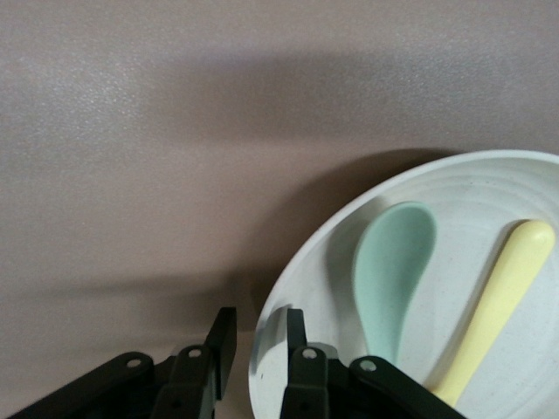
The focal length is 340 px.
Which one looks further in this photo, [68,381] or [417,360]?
[417,360]

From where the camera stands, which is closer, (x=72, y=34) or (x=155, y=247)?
(x=72, y=34)

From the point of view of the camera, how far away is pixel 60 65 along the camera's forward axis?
0.407 feet

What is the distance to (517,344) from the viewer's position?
0.636ft

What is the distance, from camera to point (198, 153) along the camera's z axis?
0.141 m

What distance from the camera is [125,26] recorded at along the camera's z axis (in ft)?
0.404

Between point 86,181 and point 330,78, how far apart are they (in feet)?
0.356

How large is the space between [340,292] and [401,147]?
7.3cm

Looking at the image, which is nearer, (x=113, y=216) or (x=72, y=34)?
(x=72, y=34)

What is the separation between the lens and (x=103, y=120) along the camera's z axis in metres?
0.132

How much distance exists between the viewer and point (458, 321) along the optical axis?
7.26 inches

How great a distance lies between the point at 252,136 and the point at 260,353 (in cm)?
9.3

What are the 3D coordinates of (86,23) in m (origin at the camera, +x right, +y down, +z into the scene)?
(-0.071, -0.069, 0.121)

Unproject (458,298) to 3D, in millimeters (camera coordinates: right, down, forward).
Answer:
(95, 46, 180)

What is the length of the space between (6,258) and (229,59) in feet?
0.412

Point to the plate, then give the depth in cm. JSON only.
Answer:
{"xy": [288, 288], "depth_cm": 15.0}

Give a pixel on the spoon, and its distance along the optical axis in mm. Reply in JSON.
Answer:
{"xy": [391, 262], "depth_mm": 150}

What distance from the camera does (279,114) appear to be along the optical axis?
140 mm

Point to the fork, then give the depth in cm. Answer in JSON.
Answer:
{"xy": [502, 292], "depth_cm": 17.2}

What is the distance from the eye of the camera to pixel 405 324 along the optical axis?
0.591 feet
